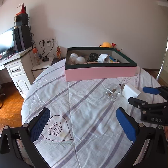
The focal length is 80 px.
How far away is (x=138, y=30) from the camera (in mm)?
1151

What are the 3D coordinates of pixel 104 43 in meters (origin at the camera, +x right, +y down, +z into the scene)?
(0.335, -0.657, 1.148)

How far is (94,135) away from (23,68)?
1011 millimetres

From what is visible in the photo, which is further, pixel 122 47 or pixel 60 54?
pixel 122 47

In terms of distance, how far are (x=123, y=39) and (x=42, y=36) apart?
150.2 cm

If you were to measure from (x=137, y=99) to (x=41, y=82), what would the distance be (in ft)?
0.98

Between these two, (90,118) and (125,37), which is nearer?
(90,118)

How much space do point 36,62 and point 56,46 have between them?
42.7 cm

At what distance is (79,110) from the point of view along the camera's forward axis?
17.8cm

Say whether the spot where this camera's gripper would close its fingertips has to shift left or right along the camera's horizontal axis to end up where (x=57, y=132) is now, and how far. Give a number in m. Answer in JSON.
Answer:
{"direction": "left", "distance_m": 0.051}

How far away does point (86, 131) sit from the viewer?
0.14 meters

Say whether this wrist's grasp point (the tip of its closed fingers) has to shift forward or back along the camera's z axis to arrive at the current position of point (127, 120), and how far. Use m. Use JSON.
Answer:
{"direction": "back", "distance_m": 0.056}

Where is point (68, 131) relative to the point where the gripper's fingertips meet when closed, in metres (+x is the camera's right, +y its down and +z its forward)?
(-0.028, 0.057, 0.005)

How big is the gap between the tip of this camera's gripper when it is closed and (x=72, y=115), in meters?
0.05

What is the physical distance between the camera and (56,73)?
0.30 metres

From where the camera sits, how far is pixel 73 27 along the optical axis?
1034 mm

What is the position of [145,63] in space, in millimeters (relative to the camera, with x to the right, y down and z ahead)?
(1786, -586, 1757)

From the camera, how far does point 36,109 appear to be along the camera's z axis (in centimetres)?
16.9

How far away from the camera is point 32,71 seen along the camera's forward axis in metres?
0.96

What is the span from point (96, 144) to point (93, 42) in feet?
4.66

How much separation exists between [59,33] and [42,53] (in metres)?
0.45

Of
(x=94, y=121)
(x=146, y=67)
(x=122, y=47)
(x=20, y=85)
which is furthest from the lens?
(x=146, y=67)

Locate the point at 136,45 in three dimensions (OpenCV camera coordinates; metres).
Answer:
(1.208, -0.884, 1.376)

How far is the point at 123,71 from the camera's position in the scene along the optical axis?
27.5 centimetres

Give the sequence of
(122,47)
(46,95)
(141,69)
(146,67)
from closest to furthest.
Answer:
(46,95)
(141,69)
(122,47)
(146,67)

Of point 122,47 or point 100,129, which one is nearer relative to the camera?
point 100,129

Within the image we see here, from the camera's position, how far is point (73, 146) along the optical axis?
112mm
